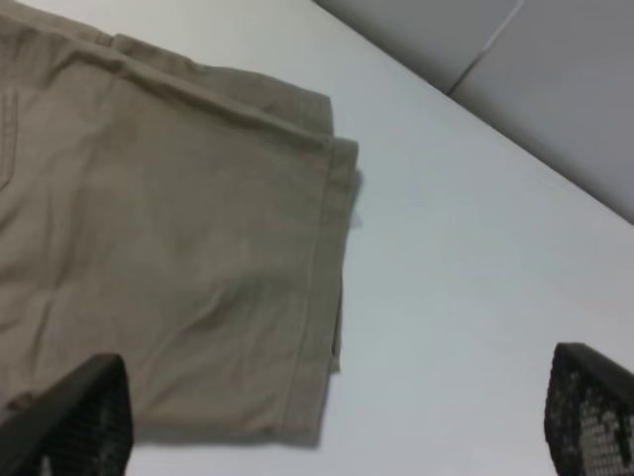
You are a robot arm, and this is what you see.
**what depth is the spot at pixel <342, 243> at
Options: 45.6 cm | 23.3 cm | 89.1 cm**
45.6 cm

**Out of the spot at pixel <447, 433> and the spot at pixel <507, 61>, which one is the farther away?
Options: the spot at pixel <447, 433> | the spot at pixel <507, 61>**
the spot at pixel <507, 61>

**Now determine: the spot at pixel <122, 267> or the spot at pixel <195, 61>, which is farther from the camera?
Options: the spot at pixel <195, 61> | the spot at pixel <122, 267>**
the spot at pixel <195, 61>

**The spot at pixel <447, 433> from the spot at pixel <195, 61>, distance?
Options: 55.5 cm | 33.7 cm**
33.7 cm

**Which sits further from the lens, the spot at pixel <297, 369> or the spot at pixel <461, 72>?
Options: the spot at pixel <297, 369> | the spot at pixel <461, 72>**
the spot at pixel <461, 72>

**How far is the spot at pixel <342, 243> away from the spot at pixel <461, 72>?
Options: 19.9 cm | 5.2 cm | 39.1 cm | 10.2 cm**
19.9 cm

